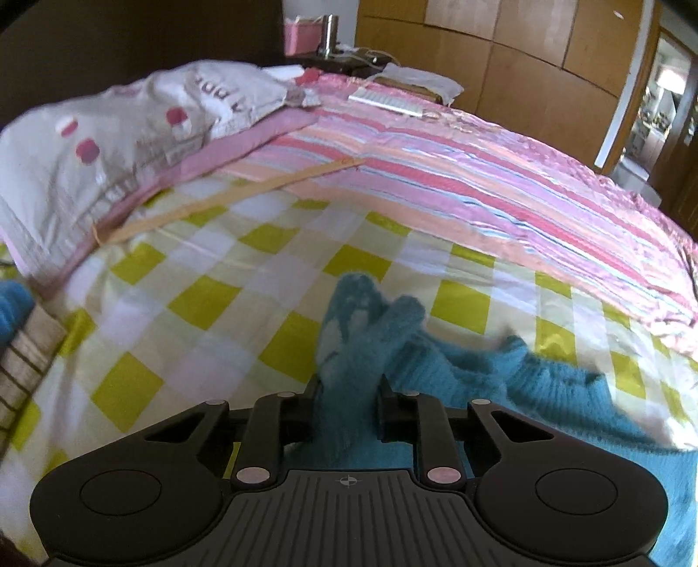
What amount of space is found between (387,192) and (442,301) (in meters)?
0.220

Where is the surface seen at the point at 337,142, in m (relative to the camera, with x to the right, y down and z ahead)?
(-0.024, -0.306, 0.574)

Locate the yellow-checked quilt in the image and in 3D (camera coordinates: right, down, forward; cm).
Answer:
[209,305], at (-12.7, 0.3, 27.5)

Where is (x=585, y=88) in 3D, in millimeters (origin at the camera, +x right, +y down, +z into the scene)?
(1337, -1214, 1178)

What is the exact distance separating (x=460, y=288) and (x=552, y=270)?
160mm

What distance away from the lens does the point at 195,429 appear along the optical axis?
7.0 cm

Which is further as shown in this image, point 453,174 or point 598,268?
point 453,174

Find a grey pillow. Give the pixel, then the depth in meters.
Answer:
[130, 130], 0.326 meters

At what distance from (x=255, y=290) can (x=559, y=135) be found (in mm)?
2034

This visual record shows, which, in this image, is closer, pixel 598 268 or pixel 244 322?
pixel 244 322

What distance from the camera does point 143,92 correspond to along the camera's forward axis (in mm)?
368

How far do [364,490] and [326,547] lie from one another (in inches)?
0.62

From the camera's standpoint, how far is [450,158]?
0.568 metres

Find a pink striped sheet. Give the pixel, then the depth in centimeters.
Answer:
[458,174], 52.8 centimeters

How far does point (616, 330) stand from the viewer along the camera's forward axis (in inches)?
11.96

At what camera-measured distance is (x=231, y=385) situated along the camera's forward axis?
226 millimetres

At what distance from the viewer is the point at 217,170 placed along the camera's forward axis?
1.531 feet

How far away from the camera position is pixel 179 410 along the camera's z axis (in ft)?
0.679

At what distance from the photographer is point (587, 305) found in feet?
1.075

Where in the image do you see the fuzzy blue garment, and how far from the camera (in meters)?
(545, 384), 0.236 meters
